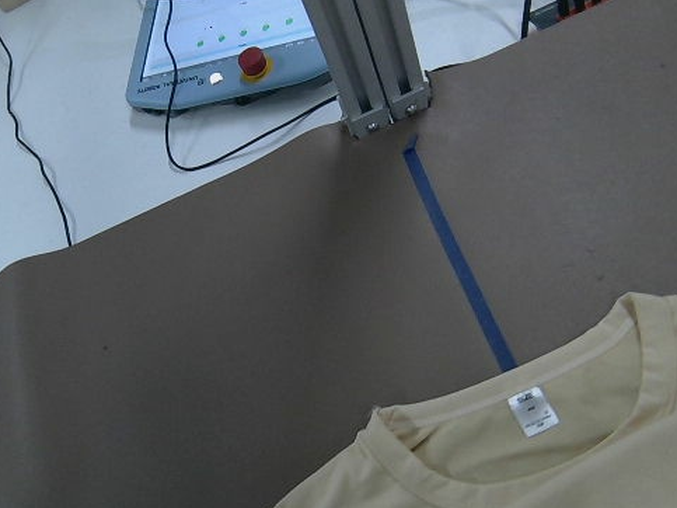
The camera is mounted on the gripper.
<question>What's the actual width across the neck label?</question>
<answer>2.1cm</answer>
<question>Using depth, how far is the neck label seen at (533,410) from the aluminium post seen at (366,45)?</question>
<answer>26.5cm</answer>
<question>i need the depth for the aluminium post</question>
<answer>44.4cm</answer>
